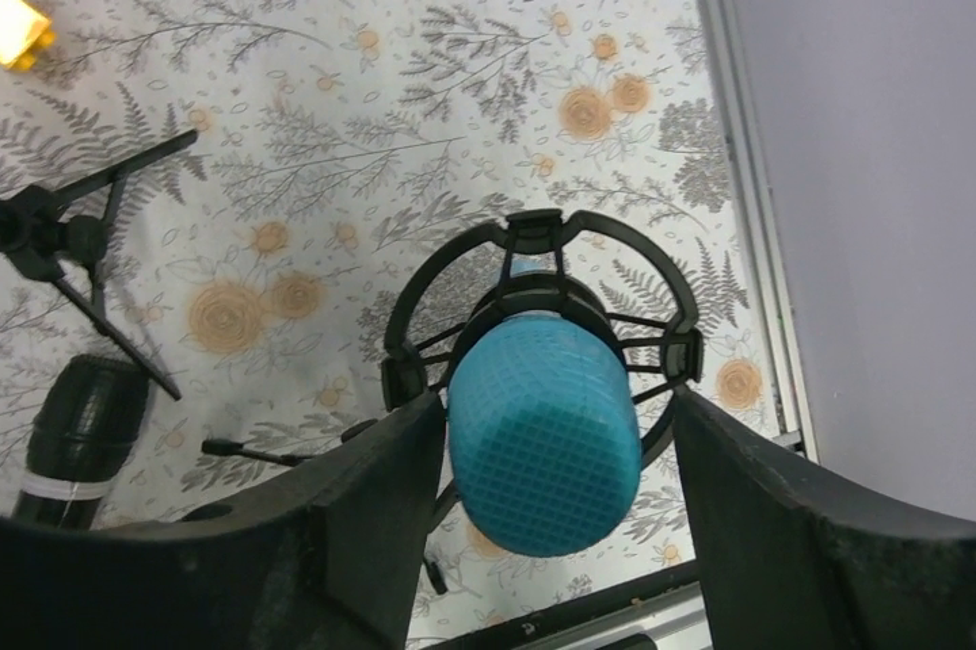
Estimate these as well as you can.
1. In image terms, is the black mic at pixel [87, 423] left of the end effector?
Yes
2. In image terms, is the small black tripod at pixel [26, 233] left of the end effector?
Yes
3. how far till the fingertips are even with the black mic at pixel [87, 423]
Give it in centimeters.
About 7.3 cm along the axis.
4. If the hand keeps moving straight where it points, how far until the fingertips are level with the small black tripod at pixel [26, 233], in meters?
0.110 m ahead.
